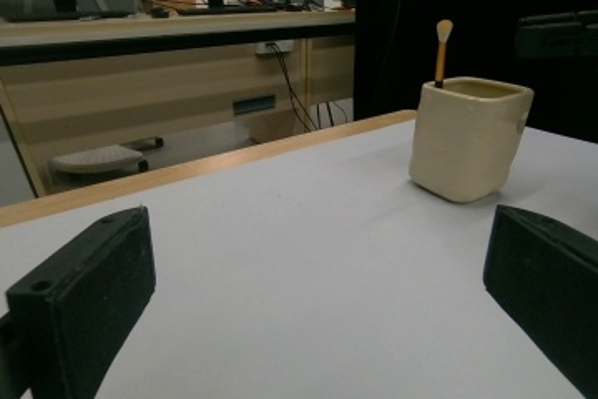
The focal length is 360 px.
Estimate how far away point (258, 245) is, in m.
0.312
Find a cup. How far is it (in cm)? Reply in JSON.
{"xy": [474, 112], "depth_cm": 31.3}
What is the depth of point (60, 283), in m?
0.062
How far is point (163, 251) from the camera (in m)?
0.305
